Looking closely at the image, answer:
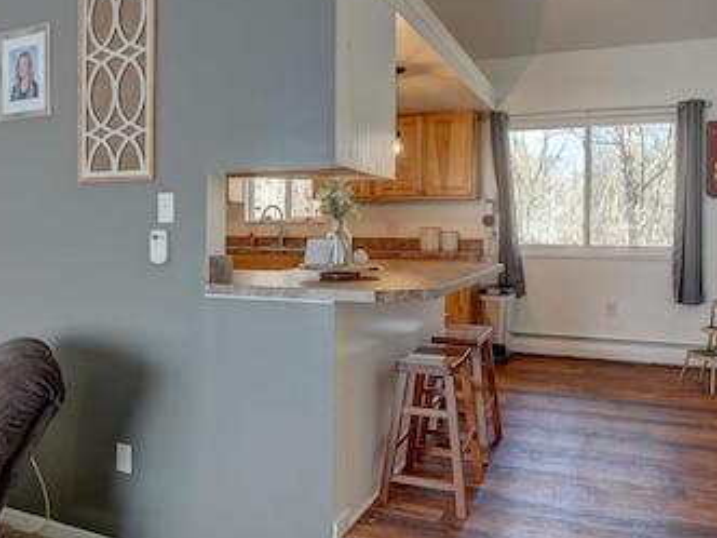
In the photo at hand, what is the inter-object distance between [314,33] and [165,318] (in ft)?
4.13

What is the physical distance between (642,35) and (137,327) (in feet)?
15.4

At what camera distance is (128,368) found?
2635mm

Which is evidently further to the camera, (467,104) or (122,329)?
(467,104)

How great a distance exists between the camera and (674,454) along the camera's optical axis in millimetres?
3506

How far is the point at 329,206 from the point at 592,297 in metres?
3.49

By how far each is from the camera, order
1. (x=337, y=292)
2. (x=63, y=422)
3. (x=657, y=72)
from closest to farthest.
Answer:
1. (x=337, y=292)
2. (x=63, y=422)
3. (x=657, y=72)

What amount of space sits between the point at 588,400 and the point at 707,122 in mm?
2532

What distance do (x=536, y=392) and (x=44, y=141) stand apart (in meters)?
3.56

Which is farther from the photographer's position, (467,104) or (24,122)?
(467,104)

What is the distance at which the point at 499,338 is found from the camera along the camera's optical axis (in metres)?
5.59

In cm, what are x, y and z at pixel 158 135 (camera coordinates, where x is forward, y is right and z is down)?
(253, -82, -55)

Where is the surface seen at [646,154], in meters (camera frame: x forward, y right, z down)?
(5.69, 2.37, -0.97)

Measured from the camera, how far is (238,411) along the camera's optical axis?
97.4 inches

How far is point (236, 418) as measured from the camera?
2.48 m

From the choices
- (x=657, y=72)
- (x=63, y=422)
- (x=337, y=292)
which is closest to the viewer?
(x=337, y=292)

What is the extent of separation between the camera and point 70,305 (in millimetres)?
2755

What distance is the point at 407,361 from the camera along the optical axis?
9.10 feet

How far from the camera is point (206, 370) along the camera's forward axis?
2516 millimetres

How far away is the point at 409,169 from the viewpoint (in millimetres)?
5838

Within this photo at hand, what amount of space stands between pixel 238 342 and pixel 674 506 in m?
1.91

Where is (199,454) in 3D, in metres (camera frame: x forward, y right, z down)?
(2.54, -0.64, 0.73)
